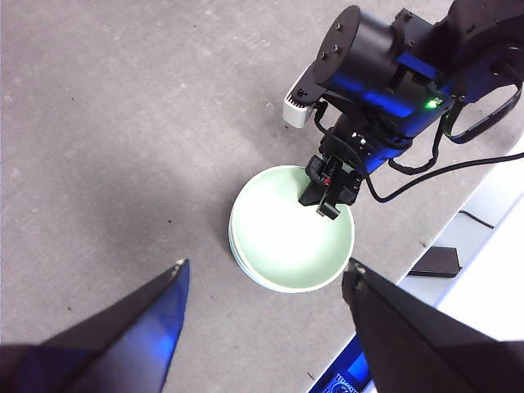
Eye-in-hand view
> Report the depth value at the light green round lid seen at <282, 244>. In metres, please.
0.452 m
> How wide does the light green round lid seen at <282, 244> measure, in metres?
0.144 m
